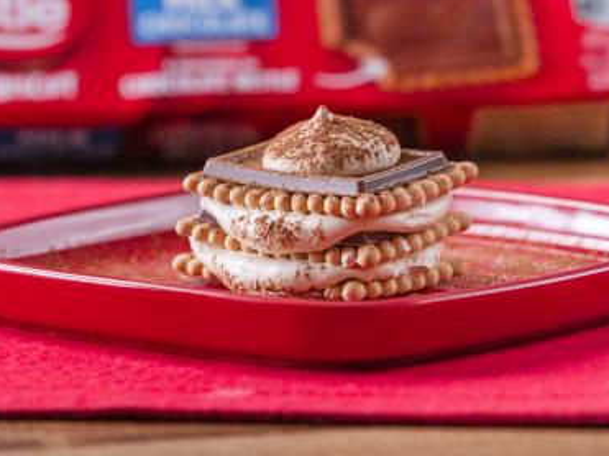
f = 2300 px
Query: Tell me how much more distant the surface at [102, 140] is than the chocolate square on top at [322, 184]. (in m) Roughly is fine.
Result: The additional distance from the camera to the surface at [102, 140], beyond the chocolate square on top at [322, 184], is 0.24 m.
Query: Tell me how much more distant the surface at [488, 45] is than the layered dessert at [324, 215]. (in m) Roughly is fine.
Result: The additional distance from the camera to the surface at [488, 45], beyond the layered dessert at [324, 215], is 0.24 m.
Query: Tell me how much more distant the surface at [527, 107] is than the shallow red plate at [202, 319]. (in m) Roughly is fine.
Result: The additional distance from the camera to the surface at [527, 107], beyond the shallow red plate at [202, 319], is 0.27 m.
